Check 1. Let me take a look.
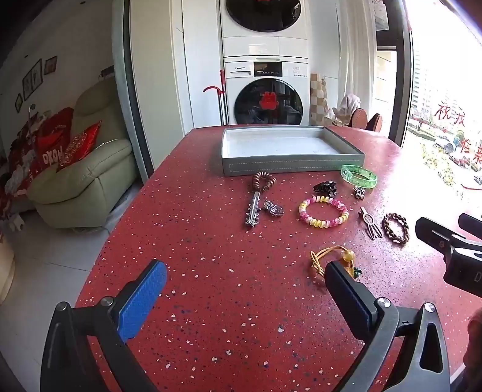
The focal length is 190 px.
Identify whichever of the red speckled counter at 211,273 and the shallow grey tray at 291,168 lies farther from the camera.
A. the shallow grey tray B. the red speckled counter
A.
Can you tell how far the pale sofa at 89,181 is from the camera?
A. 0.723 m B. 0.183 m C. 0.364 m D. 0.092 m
A.
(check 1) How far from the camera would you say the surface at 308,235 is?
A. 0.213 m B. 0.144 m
A.
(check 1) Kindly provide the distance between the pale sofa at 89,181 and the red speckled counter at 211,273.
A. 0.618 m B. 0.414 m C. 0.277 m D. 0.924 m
D.
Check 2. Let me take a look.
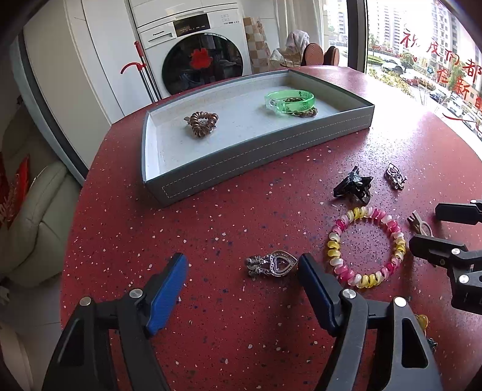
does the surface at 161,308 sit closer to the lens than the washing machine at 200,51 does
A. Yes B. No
A.
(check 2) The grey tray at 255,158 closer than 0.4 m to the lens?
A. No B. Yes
B.
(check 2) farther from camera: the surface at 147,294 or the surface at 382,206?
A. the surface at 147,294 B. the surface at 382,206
B.
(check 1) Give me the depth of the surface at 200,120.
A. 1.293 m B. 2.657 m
A.
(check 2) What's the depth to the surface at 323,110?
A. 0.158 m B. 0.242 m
B.
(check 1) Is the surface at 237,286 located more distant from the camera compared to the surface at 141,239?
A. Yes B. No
B.
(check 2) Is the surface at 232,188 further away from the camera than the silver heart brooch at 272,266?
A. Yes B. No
A.
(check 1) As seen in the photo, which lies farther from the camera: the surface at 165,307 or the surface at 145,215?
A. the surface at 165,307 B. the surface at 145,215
B.
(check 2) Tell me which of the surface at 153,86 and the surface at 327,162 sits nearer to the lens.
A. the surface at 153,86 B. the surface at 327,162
B.
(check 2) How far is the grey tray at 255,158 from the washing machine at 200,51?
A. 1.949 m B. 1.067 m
B.
